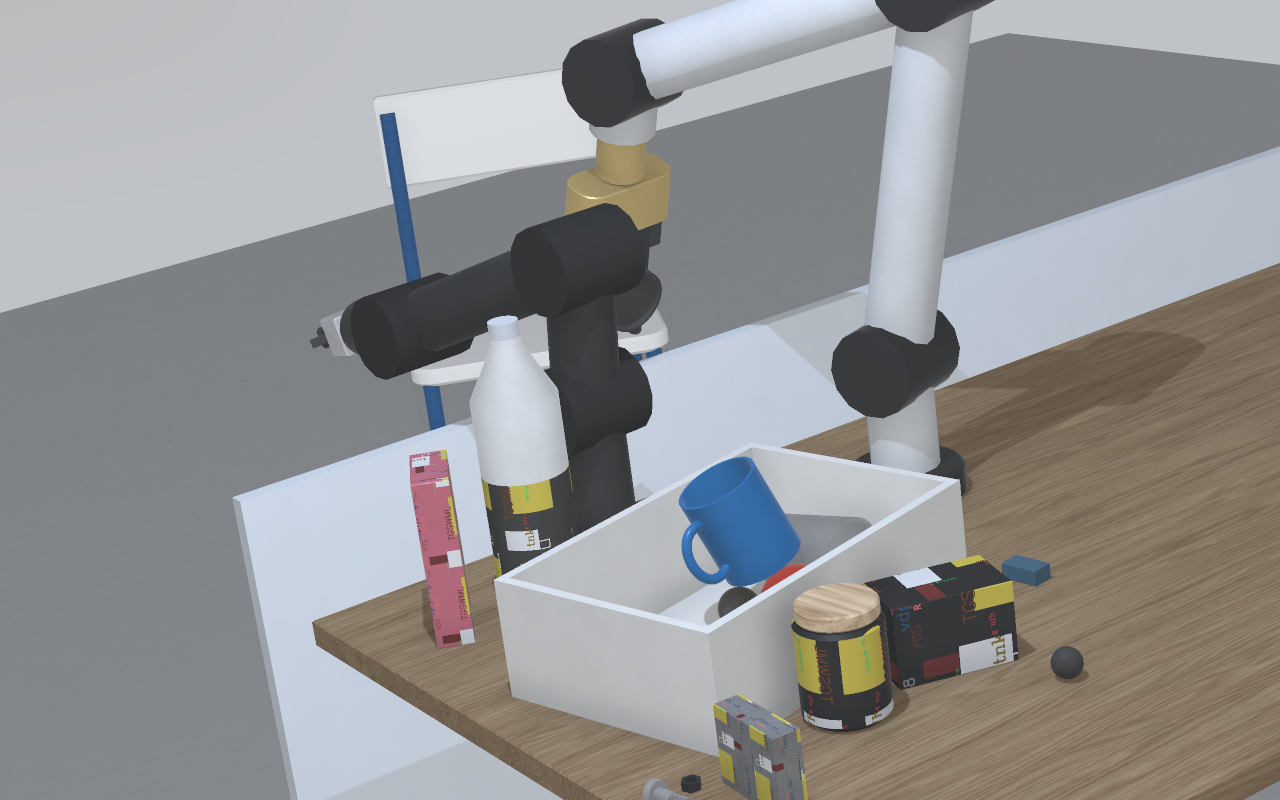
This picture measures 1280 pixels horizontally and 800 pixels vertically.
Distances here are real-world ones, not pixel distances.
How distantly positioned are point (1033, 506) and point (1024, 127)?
463.7 centimetres

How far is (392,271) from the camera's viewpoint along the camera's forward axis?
640.6 centimetres

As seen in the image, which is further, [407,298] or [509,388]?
[407,298]

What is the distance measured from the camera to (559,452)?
2.364 m

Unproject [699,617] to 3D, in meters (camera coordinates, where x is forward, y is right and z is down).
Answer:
(2.375, 0.059, 0.214)

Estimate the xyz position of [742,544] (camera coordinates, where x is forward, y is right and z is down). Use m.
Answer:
(2.258, 0.096, 0.135)

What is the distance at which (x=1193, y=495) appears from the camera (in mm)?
2515

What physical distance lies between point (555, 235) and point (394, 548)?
461 mm

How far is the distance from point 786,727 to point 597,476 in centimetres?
58.9

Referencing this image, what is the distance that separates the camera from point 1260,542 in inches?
93.79

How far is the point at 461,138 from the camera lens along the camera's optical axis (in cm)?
430.7

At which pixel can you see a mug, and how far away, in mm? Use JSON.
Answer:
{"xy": [736, 524], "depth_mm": 2250}

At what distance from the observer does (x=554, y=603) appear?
85.81 inches

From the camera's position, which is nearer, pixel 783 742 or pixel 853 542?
pixel 783 742

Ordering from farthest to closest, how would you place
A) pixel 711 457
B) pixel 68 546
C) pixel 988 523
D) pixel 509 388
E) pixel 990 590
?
1. pixel 68 546
2. pixel 711 457
3. pixel 988 523
4. pixel 509 388
5. pixel 990 590

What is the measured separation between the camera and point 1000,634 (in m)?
2.190

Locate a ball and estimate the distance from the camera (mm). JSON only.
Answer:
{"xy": [1067, 662], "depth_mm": 2140}

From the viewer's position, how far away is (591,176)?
268.0 cm

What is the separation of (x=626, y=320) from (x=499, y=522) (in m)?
0.471
